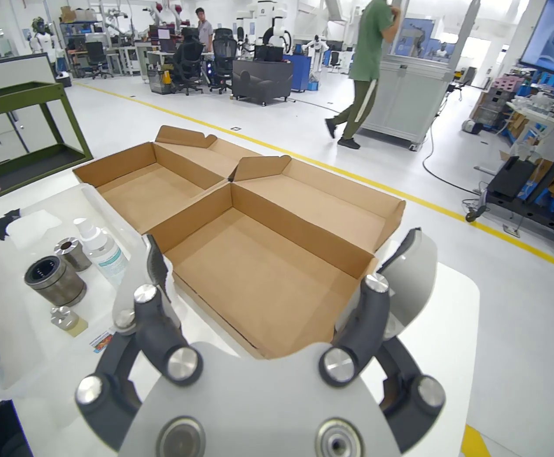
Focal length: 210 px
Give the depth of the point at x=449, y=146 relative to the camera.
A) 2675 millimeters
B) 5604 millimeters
A)
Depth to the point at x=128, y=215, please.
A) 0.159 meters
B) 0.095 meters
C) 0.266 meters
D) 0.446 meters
D)
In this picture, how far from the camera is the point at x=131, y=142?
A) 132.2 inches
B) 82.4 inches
B)
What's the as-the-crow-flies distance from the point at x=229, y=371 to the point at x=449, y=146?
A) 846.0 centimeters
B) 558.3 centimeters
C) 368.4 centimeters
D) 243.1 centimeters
C)
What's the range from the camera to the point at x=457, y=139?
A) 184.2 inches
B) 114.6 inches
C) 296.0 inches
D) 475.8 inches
B)
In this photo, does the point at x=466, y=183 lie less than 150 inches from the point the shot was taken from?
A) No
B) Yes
B)
